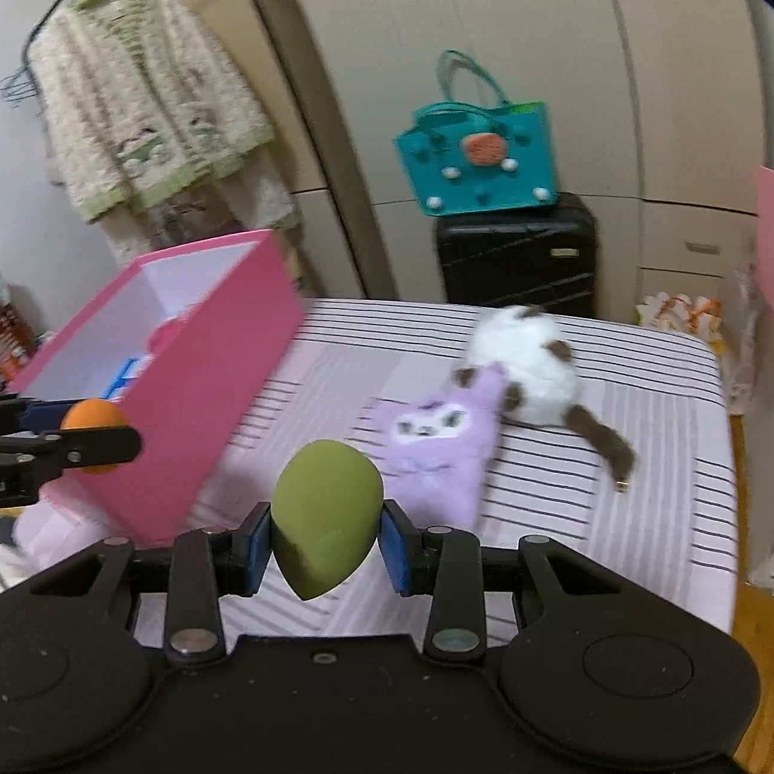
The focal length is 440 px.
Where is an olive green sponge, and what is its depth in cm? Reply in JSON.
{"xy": [328, 493], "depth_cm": 13.3}
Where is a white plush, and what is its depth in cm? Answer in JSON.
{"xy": [509, 340], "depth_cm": 25.9}
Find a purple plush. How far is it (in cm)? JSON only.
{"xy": [437, 452], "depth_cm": 25.1}
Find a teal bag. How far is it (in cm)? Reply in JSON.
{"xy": [467, 157], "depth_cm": 73.1}
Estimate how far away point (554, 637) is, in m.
0.05
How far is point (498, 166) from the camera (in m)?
0.72
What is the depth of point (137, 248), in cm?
100.5
